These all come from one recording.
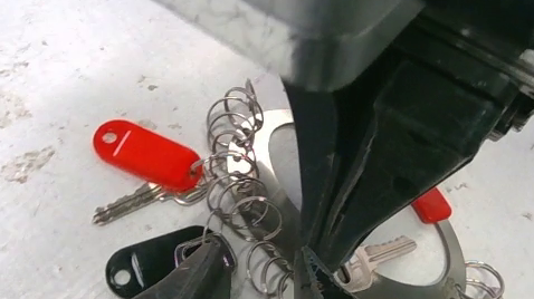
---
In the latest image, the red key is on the left.
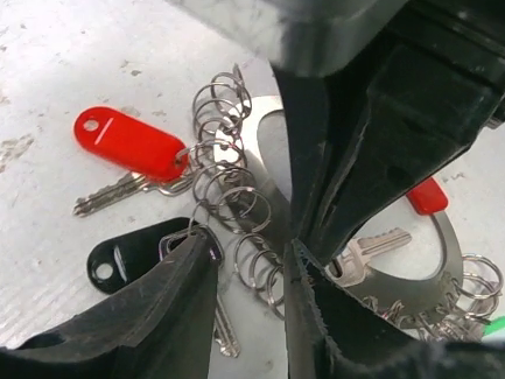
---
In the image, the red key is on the left.
